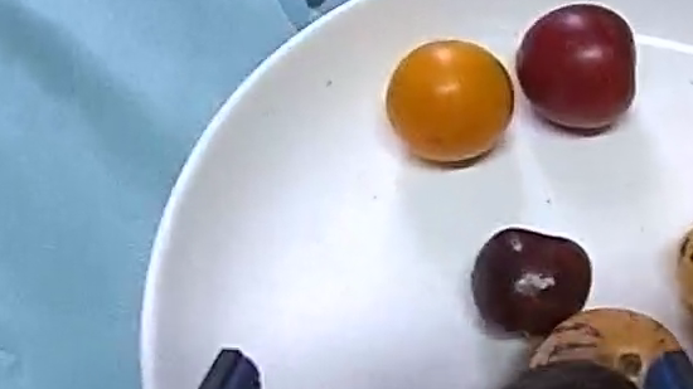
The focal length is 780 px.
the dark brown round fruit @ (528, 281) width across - 0.031 m.
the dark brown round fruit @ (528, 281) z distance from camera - 0.198 m.
